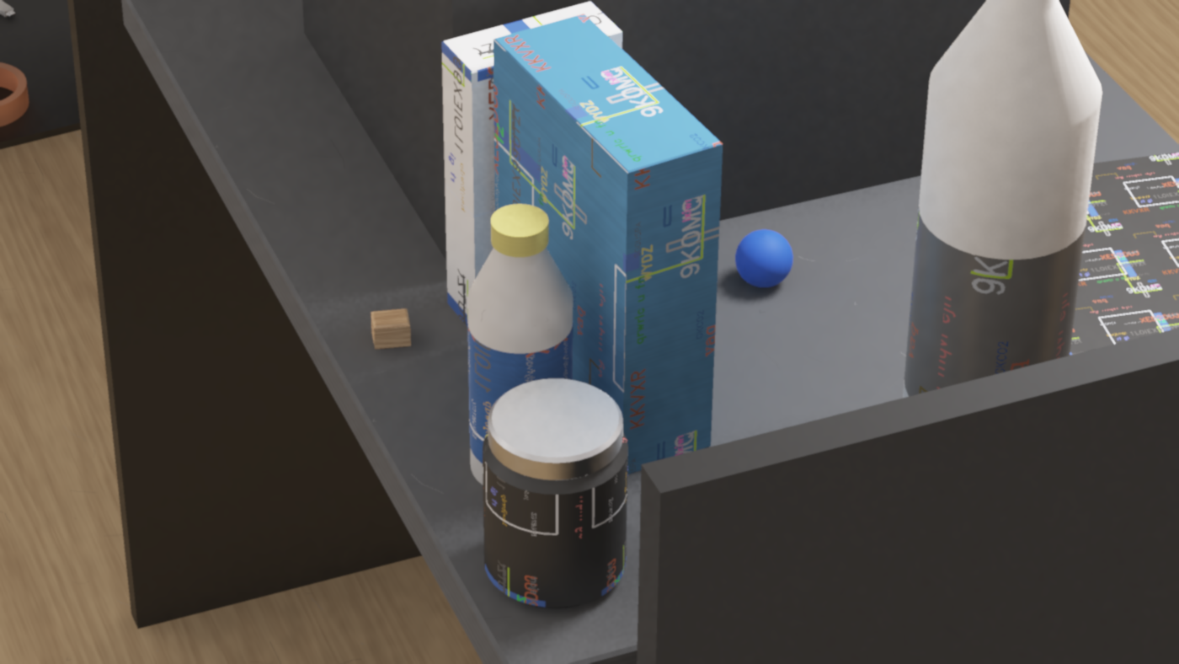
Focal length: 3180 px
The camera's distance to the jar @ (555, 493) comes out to five feet.
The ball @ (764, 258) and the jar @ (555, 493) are one foot apart.
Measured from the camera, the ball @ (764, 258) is six feet away.
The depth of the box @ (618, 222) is five feet.
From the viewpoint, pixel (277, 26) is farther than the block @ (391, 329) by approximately one foot.
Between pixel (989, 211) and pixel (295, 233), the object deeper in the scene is pixel (295, 233).
